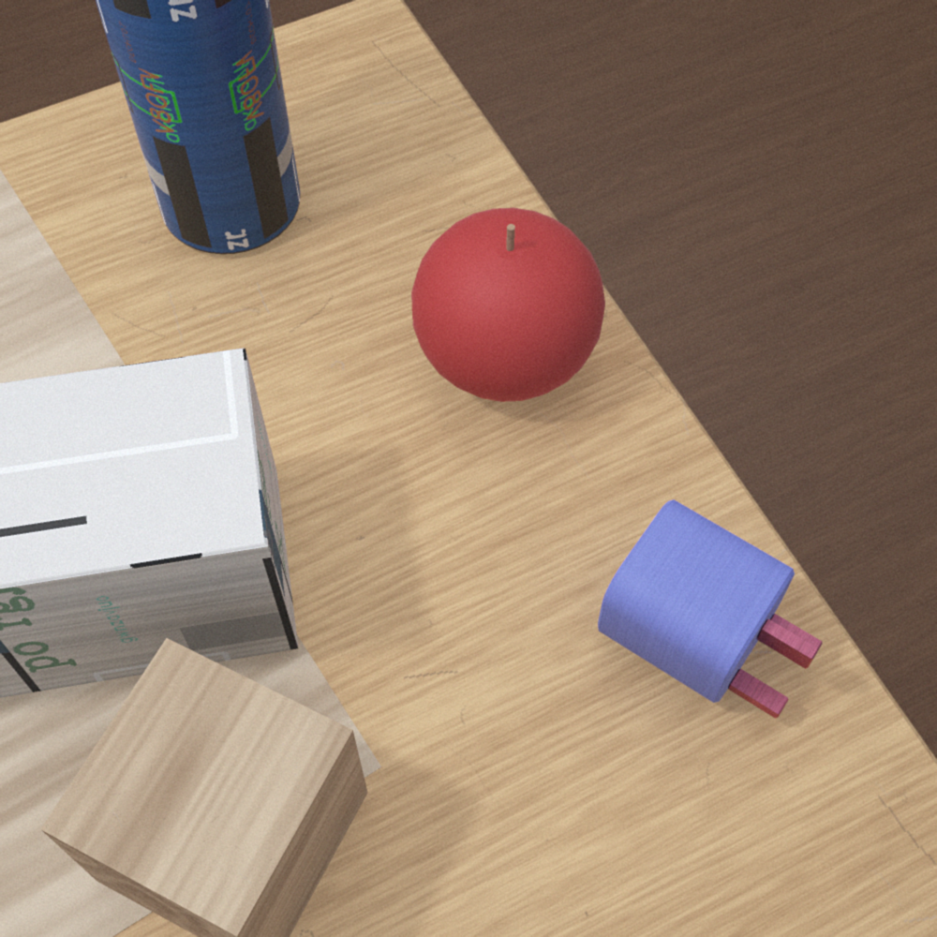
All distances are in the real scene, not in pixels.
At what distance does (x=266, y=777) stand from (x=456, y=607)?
10.4 centimetres

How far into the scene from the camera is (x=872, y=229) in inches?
63.58

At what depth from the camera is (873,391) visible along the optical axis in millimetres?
1497

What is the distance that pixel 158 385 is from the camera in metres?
0.376

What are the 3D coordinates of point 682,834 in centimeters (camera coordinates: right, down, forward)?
(6.3, 10.7, 38.6)

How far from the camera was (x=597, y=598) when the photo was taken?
42.4cm

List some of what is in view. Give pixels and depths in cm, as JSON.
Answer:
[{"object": "charger", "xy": [703, 607], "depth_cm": 38.0}]

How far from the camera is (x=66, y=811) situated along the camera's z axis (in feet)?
1.087

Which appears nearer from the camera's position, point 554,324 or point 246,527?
point 246,527

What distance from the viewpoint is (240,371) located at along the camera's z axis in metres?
0.378

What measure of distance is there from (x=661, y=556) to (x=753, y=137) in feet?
4.634

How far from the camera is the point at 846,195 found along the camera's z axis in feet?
5.387

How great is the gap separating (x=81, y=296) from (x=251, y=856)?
24.1 cm

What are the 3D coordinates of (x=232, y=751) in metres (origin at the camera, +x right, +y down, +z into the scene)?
(-0.061, 0.073, 0.339)

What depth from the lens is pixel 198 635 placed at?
0.392 metres

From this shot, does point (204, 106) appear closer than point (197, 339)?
Yes

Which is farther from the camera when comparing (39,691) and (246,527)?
(39,691)

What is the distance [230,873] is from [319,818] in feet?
0.101
